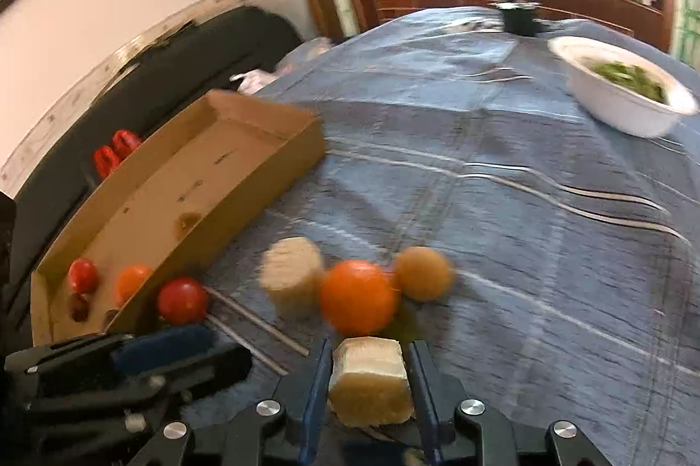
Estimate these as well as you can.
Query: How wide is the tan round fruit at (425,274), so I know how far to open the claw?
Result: 1.0 inches
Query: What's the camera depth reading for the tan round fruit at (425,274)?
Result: 5.4 inches
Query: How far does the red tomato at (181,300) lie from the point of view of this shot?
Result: 6.2 inches
